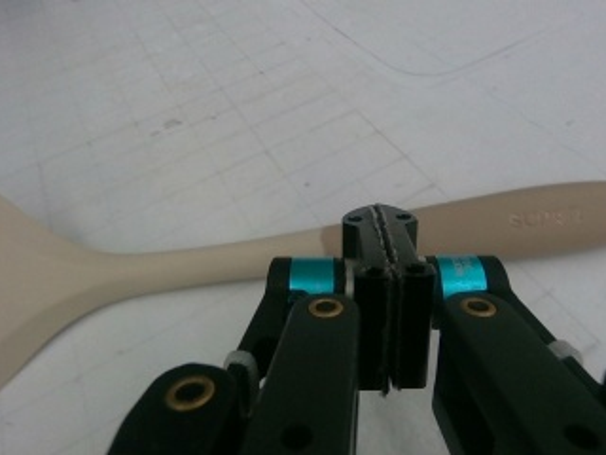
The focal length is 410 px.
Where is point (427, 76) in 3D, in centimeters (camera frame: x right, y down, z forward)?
(6.3, -7.6, 20.3)

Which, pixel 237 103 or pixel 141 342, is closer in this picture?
pixel 141 342

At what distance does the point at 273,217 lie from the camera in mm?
163

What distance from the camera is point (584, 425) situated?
4.5 cm

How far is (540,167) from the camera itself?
0.524ft

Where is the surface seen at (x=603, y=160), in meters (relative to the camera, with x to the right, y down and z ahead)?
(0.121, -0.027, 0.156)

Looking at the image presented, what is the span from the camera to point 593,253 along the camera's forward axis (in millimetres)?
132

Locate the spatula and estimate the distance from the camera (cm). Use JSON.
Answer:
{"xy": [216, 256], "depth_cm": 14.3}

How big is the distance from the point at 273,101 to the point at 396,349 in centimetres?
15.9

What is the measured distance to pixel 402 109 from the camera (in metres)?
0.193

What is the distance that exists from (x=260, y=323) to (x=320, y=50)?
7.56 inches

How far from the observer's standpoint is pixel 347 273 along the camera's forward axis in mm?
85

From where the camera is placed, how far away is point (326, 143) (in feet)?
0.611

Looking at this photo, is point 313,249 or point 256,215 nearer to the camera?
point 313,249

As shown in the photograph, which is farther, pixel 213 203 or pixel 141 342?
pixel 213 203

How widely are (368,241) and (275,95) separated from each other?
0.146 meters

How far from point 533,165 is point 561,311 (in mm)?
67

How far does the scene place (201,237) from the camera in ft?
0.522
